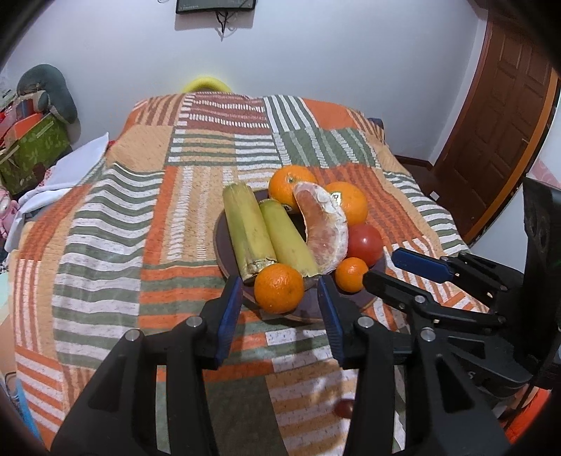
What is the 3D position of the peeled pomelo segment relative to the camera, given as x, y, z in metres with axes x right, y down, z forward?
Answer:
0.044, -0.009, 0.216
